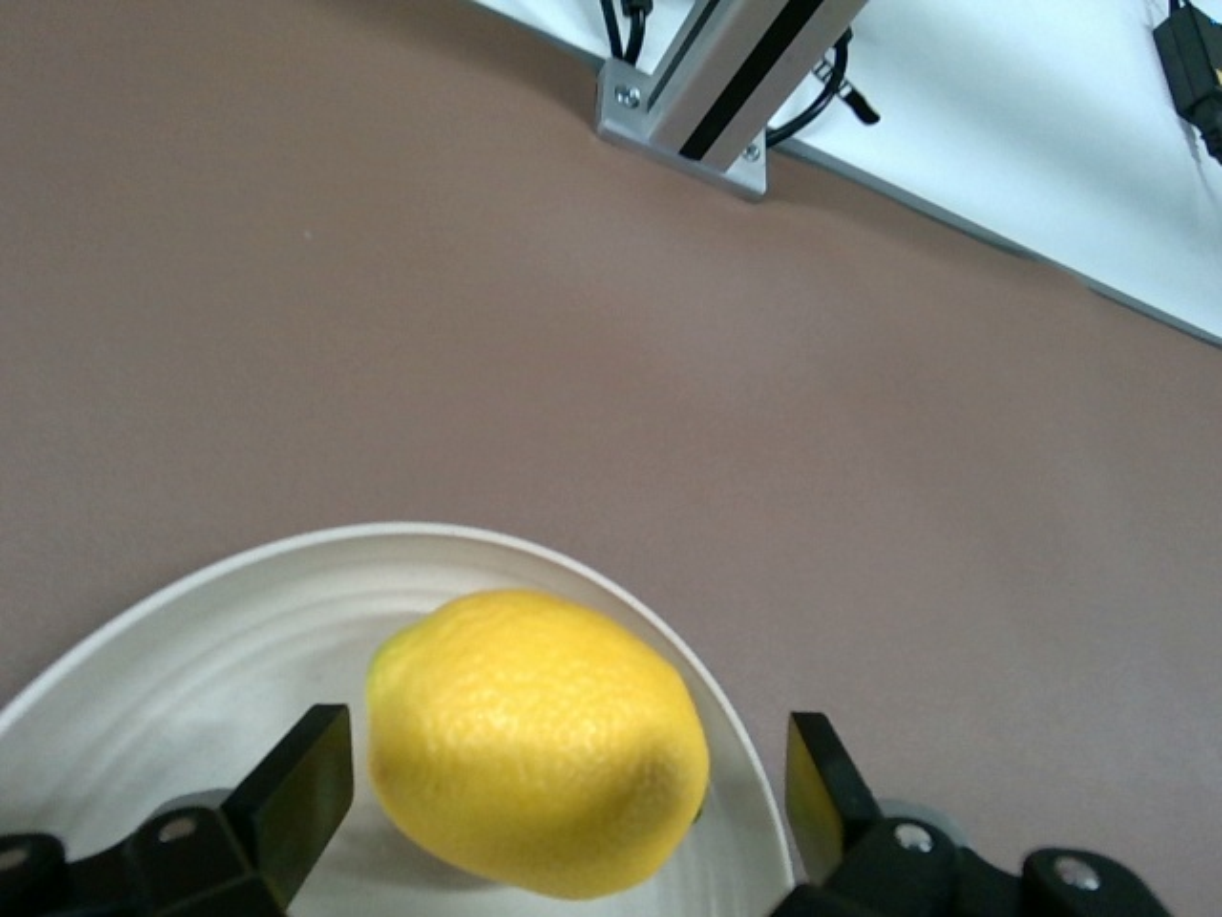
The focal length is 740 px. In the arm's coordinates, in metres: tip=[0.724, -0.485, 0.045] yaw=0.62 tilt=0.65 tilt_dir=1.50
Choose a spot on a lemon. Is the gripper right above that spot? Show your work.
Lemon: at (541, 749)
Where the gripper would land: (570, 746)
Offset right in the image ~ -0.015 m
Offset up in the image ~ -0.002 m
Image right, in the arm's axes = (cos(yaw), sin(yaw)) = (cos(0.62), sin(0.62)) = (0.814, 0.581)
Image up, in the arm's axes = (-sin(yaw), cos(yaw)) = (-0.581, 0.814)
Move = offset right * image right + offset up * image up = -0.015 * (0.814, 0.581) + (-0.002) * (-0.581, 0.814) = (-0.011, -0.010) m
Goal = tip + move = (0.724, -0.485) + (-0.011, -0.010) = (0.713, -0.495) m
Length of the move = sqrt((-0.011)**2 + (-0.010)**2) = 0.015 m
Lined up (within 0.02 m)? 0.015 < 0.02, so yes
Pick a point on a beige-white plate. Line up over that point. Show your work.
Beige-white plate: at (172, 702)
Where the gripper would land: (570, 746)
Offset right in the image ~ -0.083 m
Offset up in the image ~ 0.010 m
Image right, in the arm's axes = (cos(yaw), sin(yaw)) = (cos(0.62), sin(0.62)) = (0.814, 0.581)
Image up, in the arm's axes = (-sin(yaw), cos(yaw)) = (-0.581, 0.814)
Move = offset right * image right + offset up * image up = -0.083 * (0.814, 0.581) + 0.010 * (-0.581, 0.814) = (-0.073, -0.040) m
Goal = tip + move = (0.724, -0.485) + (-0.073, -0.040) = (0.651, -0.525) m
Length of the move = sqrt((-0.073)**2 + (-0.040)**2) = 0.083 m
Lined up before moving (within 0.02 m)? 0.083 >= 0.02, so no
